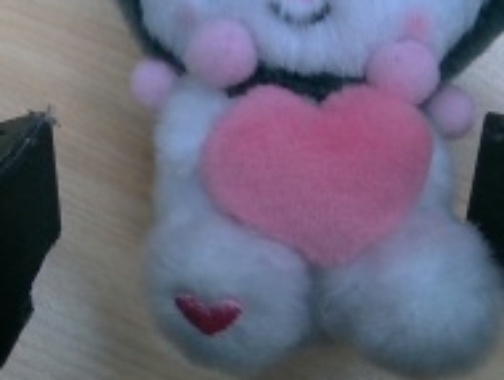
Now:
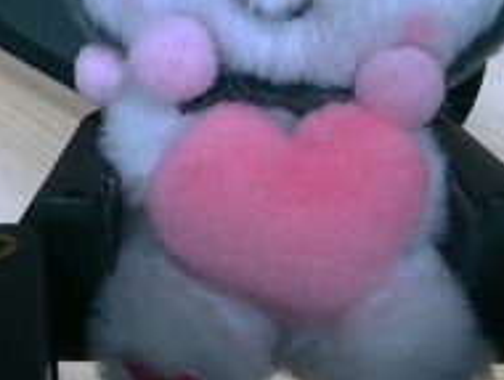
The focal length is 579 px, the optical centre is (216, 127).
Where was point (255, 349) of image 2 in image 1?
moved
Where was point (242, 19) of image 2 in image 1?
moved
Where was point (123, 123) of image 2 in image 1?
moved
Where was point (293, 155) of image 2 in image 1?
moved
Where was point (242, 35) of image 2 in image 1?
moved
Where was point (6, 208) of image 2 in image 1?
out of view
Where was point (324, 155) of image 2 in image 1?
moved
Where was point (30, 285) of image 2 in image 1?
on the gripper
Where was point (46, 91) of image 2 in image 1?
out of view
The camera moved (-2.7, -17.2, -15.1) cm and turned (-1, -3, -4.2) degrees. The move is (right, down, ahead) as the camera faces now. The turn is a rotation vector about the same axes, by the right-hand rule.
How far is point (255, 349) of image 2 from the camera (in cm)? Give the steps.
In image 1: it moved, so can't triangulate
Depth by eye ~ 7.0 cm
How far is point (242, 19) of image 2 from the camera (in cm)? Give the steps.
In image 1: it moved, so can't triangulate
Depth by eye ~ 7.6 cm
